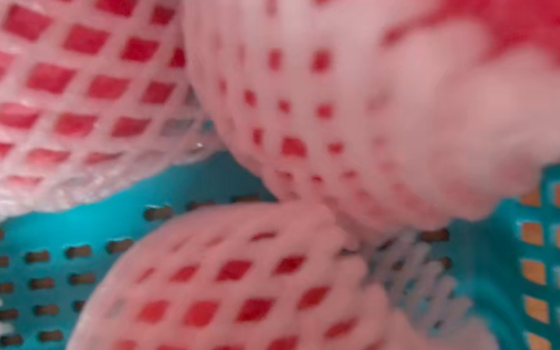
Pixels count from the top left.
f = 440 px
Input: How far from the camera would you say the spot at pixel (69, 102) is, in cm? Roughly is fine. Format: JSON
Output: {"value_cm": 10}
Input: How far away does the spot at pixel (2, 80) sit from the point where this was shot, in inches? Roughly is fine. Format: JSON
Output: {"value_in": 4}
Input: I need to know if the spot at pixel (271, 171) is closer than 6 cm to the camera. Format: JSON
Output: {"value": false}
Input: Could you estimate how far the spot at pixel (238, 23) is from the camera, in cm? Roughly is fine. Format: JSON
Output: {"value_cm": 8}
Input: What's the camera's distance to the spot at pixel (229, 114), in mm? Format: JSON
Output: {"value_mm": 98}
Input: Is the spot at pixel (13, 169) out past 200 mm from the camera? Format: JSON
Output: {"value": false}
